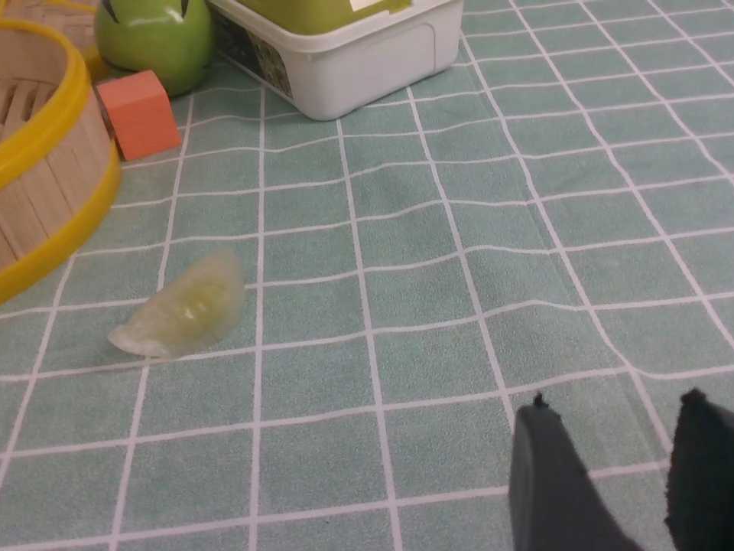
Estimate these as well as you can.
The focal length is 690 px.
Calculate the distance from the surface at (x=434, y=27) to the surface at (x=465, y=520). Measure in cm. 30.9 centimeters
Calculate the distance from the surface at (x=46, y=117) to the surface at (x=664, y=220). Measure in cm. 29.8 centimeters
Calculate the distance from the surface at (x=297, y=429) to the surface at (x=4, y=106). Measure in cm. 30.4 centimeters
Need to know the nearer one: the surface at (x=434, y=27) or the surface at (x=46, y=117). The surface at (x=46, y=117)
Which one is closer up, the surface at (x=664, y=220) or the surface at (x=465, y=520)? The surface at (x=465, y=520)
